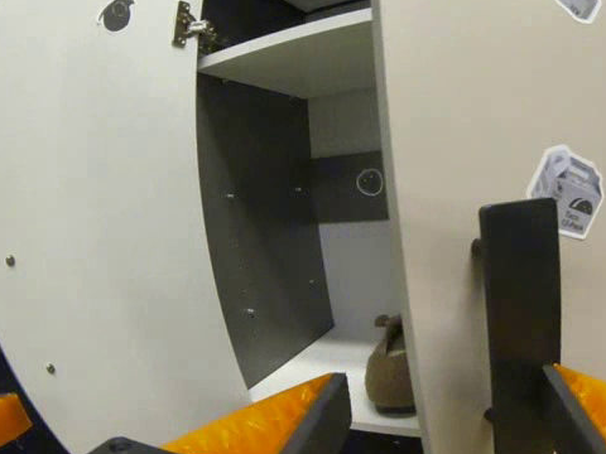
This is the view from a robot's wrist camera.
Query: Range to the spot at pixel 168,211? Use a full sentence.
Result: The range from the camera to the spot at pixel 168,211 is 15.7 inches.
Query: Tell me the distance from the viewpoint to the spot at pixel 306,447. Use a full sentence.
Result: The spot at pixel 306,447 is at a depth of 4.1 inches.
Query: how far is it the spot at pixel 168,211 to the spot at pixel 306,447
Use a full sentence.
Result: distance from the spot at pixel 168,211 to the spot at pixel 306,447 is roughly 13.3 inches
